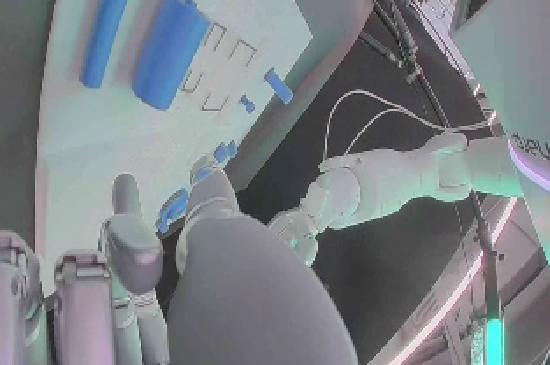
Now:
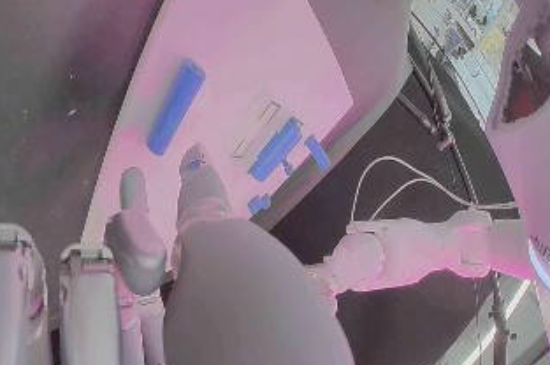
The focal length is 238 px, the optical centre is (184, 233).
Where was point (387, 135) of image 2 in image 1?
[354, 73]
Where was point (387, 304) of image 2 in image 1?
[369, 239]
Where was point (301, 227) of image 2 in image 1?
[272, 170]
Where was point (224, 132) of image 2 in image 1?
hidden
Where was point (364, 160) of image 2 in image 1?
[332, 96]
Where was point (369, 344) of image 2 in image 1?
[356, 282]
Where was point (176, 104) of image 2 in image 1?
[103, 26]
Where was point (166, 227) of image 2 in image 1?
hidden
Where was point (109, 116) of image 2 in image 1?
[38, 57]
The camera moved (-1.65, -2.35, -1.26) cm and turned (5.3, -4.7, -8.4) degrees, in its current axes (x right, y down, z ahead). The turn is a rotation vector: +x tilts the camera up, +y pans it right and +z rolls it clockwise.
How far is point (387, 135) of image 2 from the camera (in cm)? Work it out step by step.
Same point in image 1: (354, 73)
Lens distortion: too large to triangulate
Estimated depth ~ 56.6 cm
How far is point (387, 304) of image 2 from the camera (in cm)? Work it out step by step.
Same point in image 1: (369, 239)
Lens distortion: too large to triangulate
Estimated depth ~ 71.2 cm
